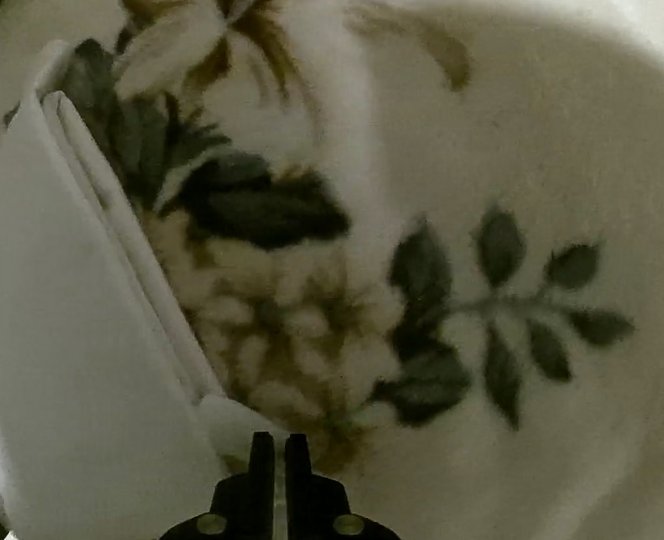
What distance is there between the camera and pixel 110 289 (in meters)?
0.125

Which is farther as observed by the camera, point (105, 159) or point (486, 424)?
point (105, 159)

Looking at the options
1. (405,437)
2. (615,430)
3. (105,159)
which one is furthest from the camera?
(105,159)

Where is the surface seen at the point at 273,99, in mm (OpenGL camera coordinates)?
(-15, 50, -108)

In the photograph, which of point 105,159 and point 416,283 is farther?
point 105,159

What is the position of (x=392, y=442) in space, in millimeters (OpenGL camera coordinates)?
(18, -48, -106)

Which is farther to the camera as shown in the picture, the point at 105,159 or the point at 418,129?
the point at 105,159

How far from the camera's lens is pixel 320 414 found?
0.370 feet

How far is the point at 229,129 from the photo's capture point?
0.374 ft

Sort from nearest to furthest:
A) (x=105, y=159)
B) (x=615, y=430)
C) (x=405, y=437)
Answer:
(x=615, y=430) → (x=405, y=437) → (x=105, y=159)

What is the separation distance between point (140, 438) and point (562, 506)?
147mm

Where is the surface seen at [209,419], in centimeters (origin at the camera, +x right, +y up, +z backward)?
(-4.0, -4.8, -11.9)

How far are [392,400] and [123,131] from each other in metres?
0.132

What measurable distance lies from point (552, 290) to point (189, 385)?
0.365 ft

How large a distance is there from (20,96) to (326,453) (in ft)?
0.772

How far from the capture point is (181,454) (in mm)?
122

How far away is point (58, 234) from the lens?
13.1 cm

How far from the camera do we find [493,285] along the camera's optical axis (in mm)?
92

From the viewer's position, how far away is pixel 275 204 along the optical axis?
0.112 meters

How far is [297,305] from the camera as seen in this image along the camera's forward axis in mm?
112

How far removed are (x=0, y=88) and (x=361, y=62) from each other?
0.749 ft

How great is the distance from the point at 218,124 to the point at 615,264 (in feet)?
0.380

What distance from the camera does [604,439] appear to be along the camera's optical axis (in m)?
0.080
